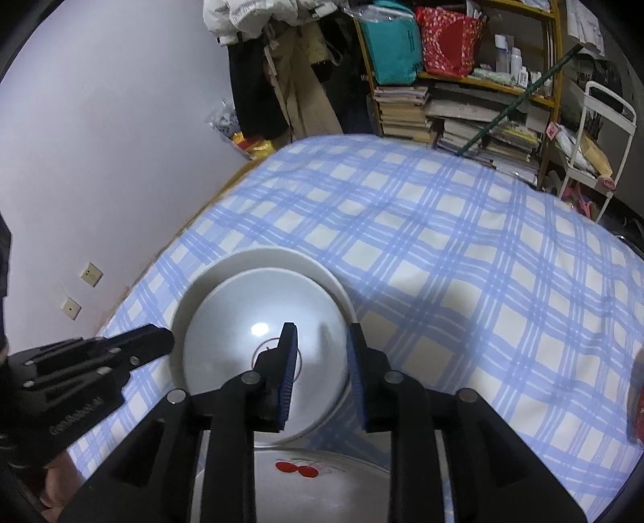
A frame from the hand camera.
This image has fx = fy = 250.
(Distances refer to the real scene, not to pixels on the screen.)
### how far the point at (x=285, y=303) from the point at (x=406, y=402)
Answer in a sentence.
I'd say 119mm.

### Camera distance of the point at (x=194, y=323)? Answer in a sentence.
It's about 164mm away.

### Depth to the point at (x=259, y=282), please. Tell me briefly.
171mm.

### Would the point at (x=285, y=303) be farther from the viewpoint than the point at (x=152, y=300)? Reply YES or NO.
NO.

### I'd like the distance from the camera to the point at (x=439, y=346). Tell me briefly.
Somewhere near 159mm.

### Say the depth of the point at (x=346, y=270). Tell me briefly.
225mm or so.

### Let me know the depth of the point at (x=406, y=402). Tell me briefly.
Approximately 64mm.

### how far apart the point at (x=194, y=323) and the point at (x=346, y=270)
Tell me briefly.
approx 137mm

